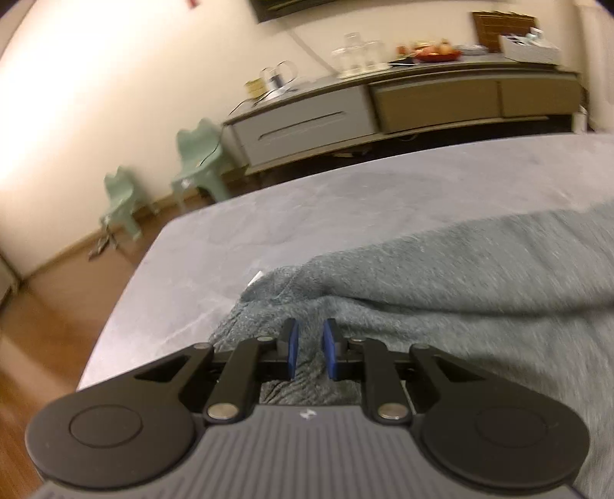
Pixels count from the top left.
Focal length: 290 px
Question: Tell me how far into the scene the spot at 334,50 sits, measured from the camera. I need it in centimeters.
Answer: 109.7cm

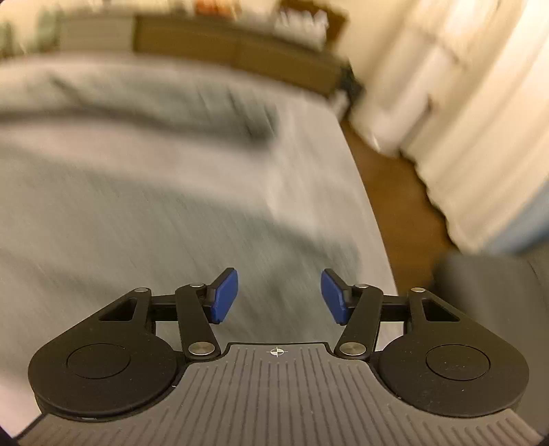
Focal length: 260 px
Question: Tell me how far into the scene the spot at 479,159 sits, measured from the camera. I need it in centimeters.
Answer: 97.9cm

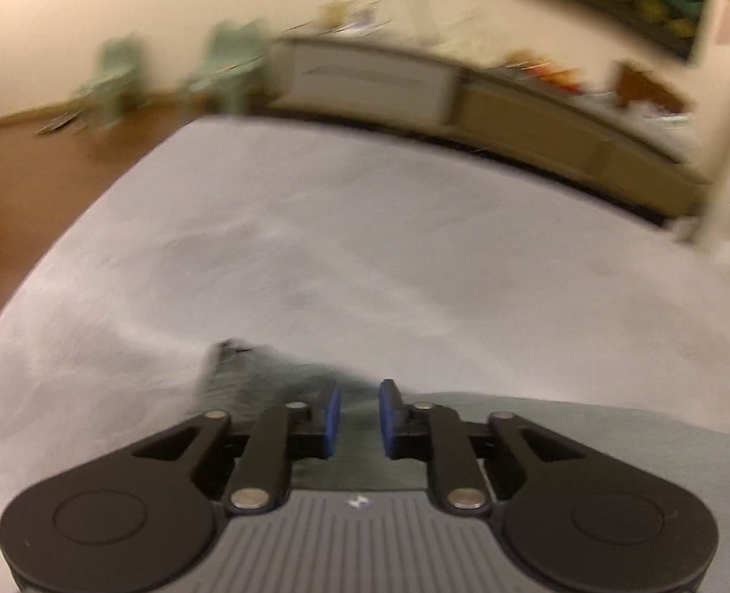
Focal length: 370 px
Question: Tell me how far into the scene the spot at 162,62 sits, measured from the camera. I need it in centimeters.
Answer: 132.6cm

